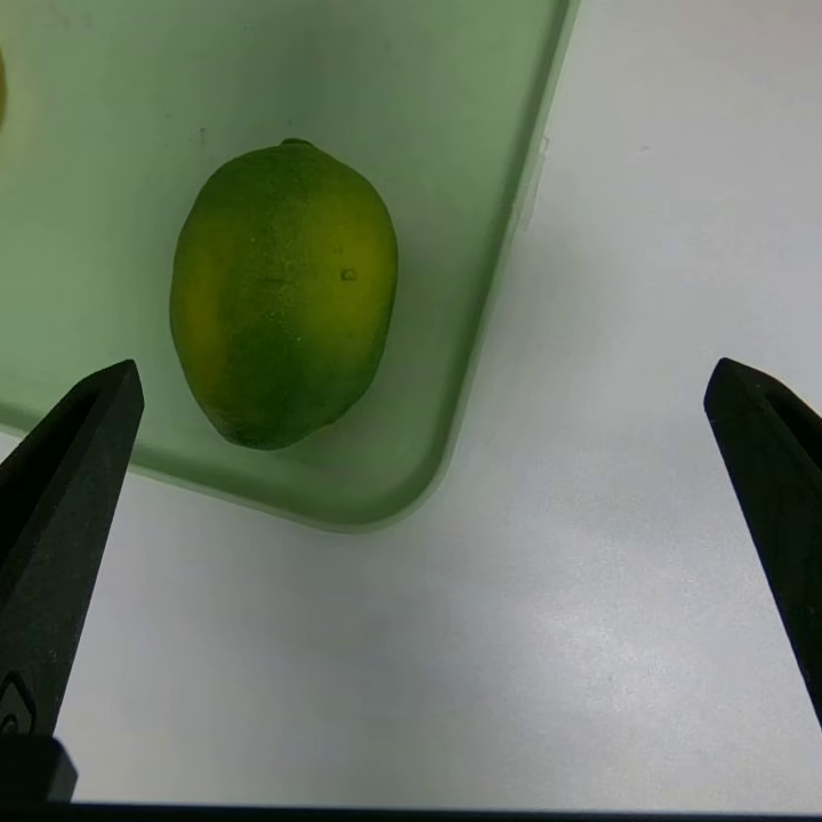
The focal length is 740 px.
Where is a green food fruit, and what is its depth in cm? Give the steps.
Pixel: (283, 289)
Edge pixels: (268, 449), (297, 141)
Size in the image = √((297 - 268)² + (449 - 141)²) = 309 px
Physical size ≈ 8.2 cm
Depth = focal length · physical size / size in the image = 740 · 8.2 / 309 = 19.6 cm
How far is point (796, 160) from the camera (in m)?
0.225
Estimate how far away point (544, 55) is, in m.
0.231
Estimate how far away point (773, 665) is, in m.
0.234
